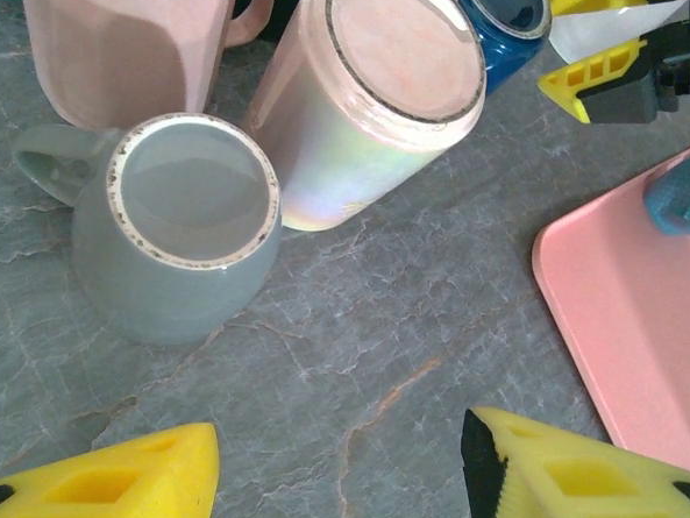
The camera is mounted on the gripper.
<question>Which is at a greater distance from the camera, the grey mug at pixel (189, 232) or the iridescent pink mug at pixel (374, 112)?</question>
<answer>The iridescent pink mug.</answer>
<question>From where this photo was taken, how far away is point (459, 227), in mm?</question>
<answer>320 millimeters.</answer>
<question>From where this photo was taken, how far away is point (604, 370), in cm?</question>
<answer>34.6 centimeters.</answer>
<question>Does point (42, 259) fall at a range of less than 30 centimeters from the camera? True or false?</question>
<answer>True.</answer>
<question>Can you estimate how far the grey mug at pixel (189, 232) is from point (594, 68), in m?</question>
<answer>0.246 meters.</answer>
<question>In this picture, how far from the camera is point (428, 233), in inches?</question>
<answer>12.1 inches.</answer>
